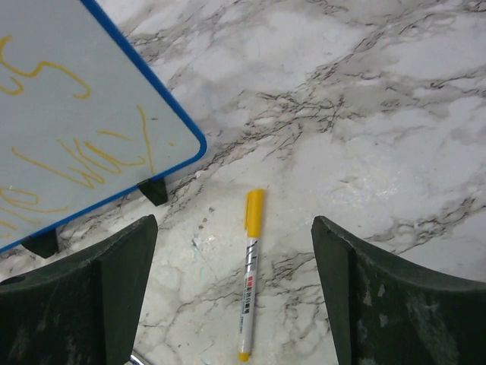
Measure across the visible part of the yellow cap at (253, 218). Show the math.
True size ≈ 4.1 cm
Opposite edges: (252, 237), (255, 190)
Size in pixels = sqrt((255 - 252)^2 + (237 - 190)^2) = 47 px
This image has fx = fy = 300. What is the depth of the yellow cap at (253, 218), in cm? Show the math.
Depth = focal length * true size / size in pixels = 300 * 4.1 / 47 = 26.2 cm
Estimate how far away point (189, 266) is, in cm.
27.4
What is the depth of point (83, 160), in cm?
24.0
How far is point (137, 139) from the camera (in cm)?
23.5
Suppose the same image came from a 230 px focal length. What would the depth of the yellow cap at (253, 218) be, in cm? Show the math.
Depth = focal length * true size / size in pixels = 230 * 4.1 / 47 = 20.1 cm
